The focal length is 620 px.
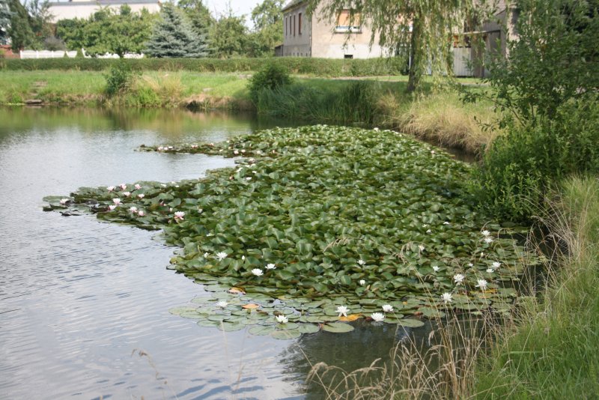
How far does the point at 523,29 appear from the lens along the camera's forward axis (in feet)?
25.8

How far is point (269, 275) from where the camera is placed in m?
5.56

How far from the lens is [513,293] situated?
5.22 metres

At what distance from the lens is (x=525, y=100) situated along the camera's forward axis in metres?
7.99

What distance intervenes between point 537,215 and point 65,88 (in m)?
25.9

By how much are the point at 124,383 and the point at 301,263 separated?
2175mm

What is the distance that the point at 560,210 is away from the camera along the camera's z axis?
274 inches

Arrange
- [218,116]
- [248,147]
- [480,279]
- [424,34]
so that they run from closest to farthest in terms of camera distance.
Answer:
[480,279]
[248,147]
[424,34]
[218,116]

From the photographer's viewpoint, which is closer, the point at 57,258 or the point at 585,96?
the point at 57,258

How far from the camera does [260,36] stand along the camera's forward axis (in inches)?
2125

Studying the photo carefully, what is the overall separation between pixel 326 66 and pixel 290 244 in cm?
3116

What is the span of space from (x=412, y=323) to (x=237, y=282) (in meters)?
1.60

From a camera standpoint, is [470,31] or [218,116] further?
[218,116]

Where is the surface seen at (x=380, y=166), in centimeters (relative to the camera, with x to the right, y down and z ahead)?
(132, -54, 1011)

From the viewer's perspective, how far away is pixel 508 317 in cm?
468

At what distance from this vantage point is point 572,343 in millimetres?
3557

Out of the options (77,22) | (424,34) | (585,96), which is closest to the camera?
(585,96)

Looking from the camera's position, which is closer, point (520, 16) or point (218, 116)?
point (520, 16)

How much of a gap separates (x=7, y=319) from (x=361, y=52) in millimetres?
38212

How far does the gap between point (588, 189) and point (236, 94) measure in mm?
20954

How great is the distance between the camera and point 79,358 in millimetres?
4160

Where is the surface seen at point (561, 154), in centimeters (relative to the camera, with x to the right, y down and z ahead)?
(315, -54, 745)

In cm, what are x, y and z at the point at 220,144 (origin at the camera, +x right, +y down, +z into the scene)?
(-178, -124, 1398)
